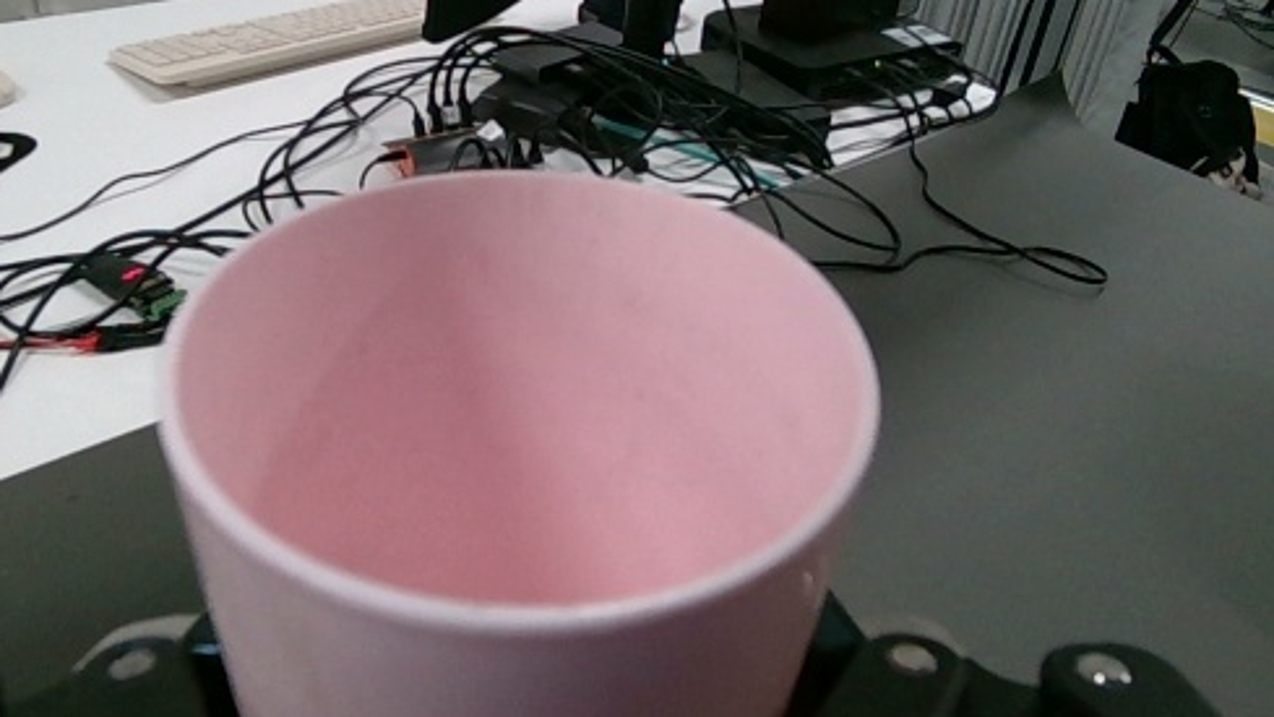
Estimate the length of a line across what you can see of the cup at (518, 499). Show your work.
Physical size ≈ 6.3 cm
Endpoints: (181, 499), (848, 499)
Size in pixels = 848 - 181 = 667 px
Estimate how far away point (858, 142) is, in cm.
101.9
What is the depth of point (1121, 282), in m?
0.83
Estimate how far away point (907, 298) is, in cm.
78.0
